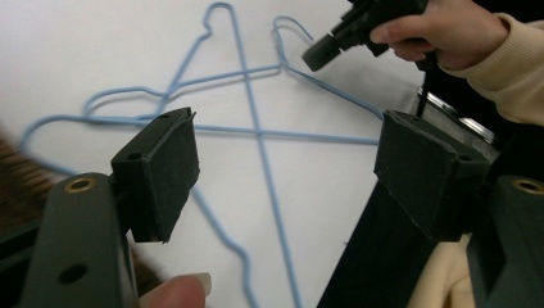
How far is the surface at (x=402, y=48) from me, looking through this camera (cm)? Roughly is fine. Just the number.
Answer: 29
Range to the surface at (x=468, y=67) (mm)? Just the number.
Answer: 302
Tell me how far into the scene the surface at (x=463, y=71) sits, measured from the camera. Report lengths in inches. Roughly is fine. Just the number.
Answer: 12
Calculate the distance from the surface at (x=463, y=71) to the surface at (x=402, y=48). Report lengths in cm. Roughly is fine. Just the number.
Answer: 8
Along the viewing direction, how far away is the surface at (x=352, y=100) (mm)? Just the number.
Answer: 362
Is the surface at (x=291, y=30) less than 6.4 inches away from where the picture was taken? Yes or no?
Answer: no
